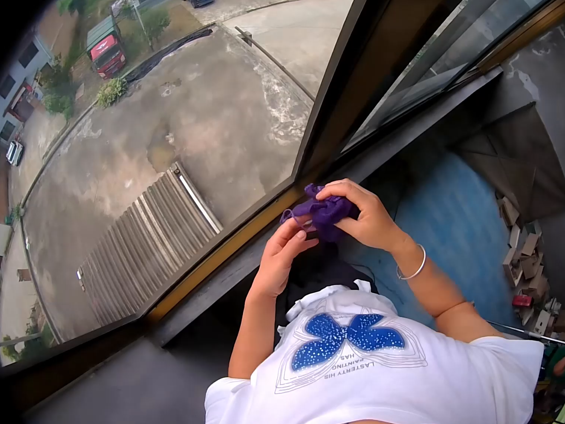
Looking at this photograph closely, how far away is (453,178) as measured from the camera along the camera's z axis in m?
1.611

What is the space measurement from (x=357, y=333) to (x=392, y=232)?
0.502 feet

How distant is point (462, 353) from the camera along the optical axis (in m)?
0.157

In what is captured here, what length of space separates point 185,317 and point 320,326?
517 millimetres

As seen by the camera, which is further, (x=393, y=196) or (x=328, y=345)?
(x=393, y=196)

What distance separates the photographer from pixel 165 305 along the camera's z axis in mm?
606

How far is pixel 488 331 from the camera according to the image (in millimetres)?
182

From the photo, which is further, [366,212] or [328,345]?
[366,212]

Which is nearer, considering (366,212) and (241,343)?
(366,212)

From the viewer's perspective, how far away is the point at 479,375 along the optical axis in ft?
0.384

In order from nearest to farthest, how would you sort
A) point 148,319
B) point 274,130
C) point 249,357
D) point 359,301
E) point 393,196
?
point 249,357 < point 359,301 < point 148,319 < point 393,196 < point 274,130

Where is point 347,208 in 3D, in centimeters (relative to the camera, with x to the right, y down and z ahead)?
(9.0, -0.5, 30.9)

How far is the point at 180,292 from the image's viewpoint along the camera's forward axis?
61.9 cm

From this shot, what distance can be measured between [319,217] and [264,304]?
16.1 cm

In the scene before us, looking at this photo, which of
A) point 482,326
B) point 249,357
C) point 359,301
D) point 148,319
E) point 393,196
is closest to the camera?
point 482,326

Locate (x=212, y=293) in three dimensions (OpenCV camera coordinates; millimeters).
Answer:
(-224, 246, 656)

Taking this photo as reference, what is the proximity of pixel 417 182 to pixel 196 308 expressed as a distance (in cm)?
165.3

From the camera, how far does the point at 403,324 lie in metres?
0.243

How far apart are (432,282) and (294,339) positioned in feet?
0.820

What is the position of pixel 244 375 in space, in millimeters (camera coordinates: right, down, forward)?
(-78, 278, 321)

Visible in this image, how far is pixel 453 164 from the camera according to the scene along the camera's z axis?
1618 mm

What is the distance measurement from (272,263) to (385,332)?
0.618 feet

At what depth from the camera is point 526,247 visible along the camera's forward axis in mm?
1441
